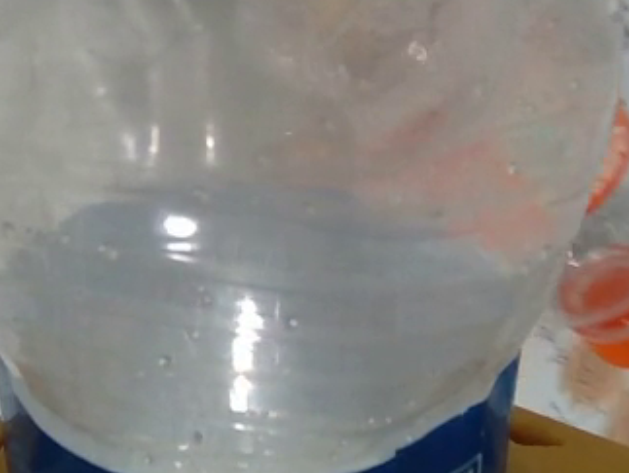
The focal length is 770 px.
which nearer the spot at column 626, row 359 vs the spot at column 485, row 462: the spot at column 485, row 462
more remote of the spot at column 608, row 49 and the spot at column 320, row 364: the spot at column 608, row 49
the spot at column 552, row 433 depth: 8.6 centimetres
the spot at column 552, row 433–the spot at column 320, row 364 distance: 3.5 centimetres
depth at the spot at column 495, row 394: 7.1 centimetres
